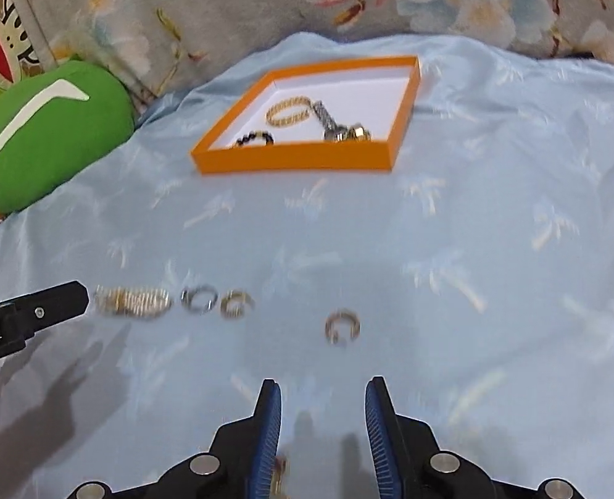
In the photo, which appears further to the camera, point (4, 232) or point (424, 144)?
point (4, 232)

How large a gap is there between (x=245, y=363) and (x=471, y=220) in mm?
170

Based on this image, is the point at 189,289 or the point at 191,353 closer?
the point at 191,353

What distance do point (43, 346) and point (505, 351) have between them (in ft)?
1.00

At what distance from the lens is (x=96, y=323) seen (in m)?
0.24

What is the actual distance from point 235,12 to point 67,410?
22.10 inches

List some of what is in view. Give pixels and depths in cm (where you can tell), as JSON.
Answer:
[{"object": "pearl bracelet", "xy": [134, 303]}, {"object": "silver watch", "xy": [328, 122], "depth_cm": 39.2}, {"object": "green cushion", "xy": [46, 142], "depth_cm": 52.0}, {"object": "silver ring", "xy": [199, 300]}, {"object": "orange tray", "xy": [290, 159], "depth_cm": 33.9}, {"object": "gold bracelet", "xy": [288, 113]}]

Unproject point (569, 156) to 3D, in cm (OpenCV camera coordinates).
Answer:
(23.1, -9.1, 27.6)

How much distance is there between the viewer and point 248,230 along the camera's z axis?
28.6 cm

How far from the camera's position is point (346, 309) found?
203 millimetres

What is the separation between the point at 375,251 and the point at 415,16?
41.2 cm

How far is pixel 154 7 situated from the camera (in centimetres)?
50.0

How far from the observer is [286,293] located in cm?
22.2

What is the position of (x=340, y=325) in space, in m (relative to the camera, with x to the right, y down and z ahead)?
(0.017, 0.039, 0.194)

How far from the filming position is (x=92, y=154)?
55.8cm

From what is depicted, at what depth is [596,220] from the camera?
212mm

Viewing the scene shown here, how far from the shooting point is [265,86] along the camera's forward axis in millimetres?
490

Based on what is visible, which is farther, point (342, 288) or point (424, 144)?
point (424, 144)
